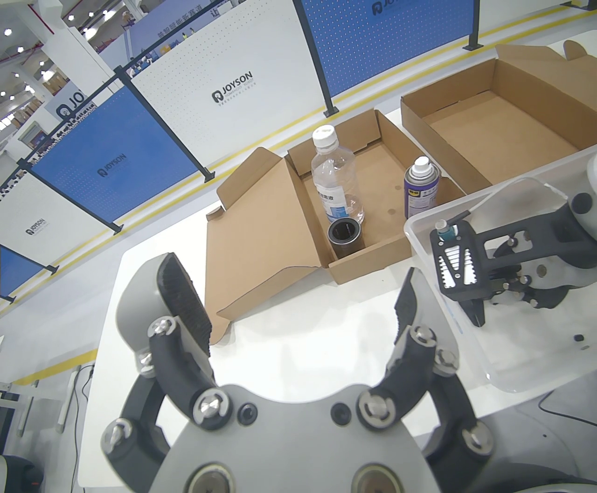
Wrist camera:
The 3D distance between the spot at pixel (52, 337) and the upright spray can at (420, 186) comes to 144.3 inches.
From where the picture was taken, the upright spray can at (420, 186) is about 11.6 inches away.
Of the short black hollow cylinder at (346, 235) and the spot at pixel (364, 186), the more remote from the camera is the spot at pixel (364, 186).
From the look of it, the spot at pixel (493, 372) is 6.9 inches from the camera.
The distance from the camera to the spot at pixel (421, 291) comes out to 4.0 inches.
The distance from the camera to the spot at pixel (310, 232) is 14.3 inches.
